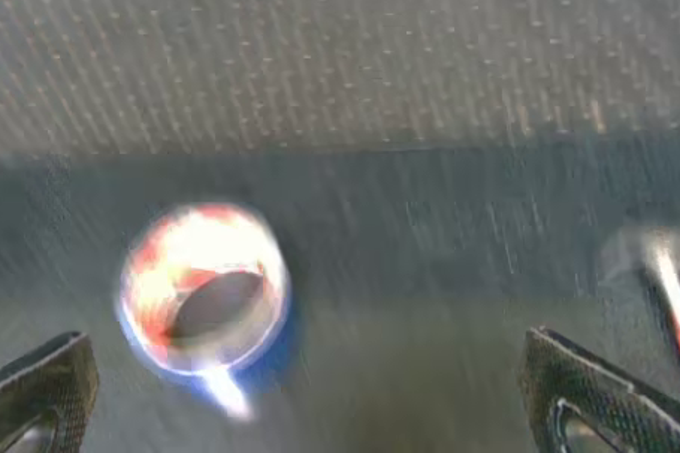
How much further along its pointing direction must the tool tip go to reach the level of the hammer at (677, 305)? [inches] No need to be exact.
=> about 5 inches
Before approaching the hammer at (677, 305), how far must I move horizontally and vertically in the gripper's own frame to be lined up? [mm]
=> right 197 millimeters / down 106 millimeters
